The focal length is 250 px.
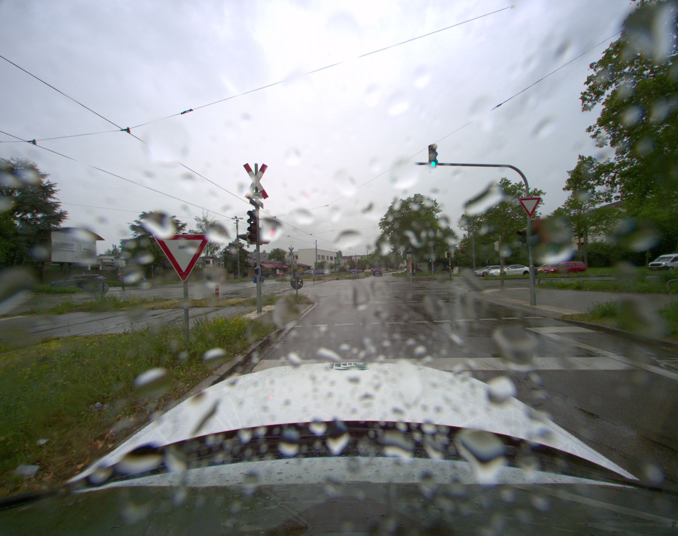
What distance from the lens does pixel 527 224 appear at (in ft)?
123

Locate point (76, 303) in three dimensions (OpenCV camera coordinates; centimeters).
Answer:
(-1169, 162, 1109)

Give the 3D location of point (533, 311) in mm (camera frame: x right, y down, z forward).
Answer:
(6183, 1444, 8285)

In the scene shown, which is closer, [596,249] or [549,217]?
[549,217]

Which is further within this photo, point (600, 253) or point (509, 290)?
point (600, 253)

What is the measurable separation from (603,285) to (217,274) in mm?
56495

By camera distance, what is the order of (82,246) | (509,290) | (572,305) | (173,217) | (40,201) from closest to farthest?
(572,305)
(509,290)
(40,201)
(82,246)
(173,217)

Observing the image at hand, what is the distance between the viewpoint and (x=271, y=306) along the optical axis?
10156 millimetres

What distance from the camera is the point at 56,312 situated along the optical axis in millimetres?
10046

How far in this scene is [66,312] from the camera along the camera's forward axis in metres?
9.91

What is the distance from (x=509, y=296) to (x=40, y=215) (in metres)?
61.7

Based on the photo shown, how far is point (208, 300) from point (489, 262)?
194 feet

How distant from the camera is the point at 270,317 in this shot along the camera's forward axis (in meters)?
6.90

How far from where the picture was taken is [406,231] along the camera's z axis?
164 feet

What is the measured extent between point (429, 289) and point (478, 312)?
865 centimetres

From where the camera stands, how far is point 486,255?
5933 centimetres

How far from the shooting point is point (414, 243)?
53.0 meters

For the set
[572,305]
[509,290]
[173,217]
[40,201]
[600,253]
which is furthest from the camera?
[173,217]

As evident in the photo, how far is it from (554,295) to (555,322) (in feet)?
18.5

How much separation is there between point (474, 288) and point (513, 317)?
9797 millimetres

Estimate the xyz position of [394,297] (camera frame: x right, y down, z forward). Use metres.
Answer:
(2.52, 1.55, 12.70)

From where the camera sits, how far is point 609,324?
5867 mm

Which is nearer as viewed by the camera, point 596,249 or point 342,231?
point 342,231
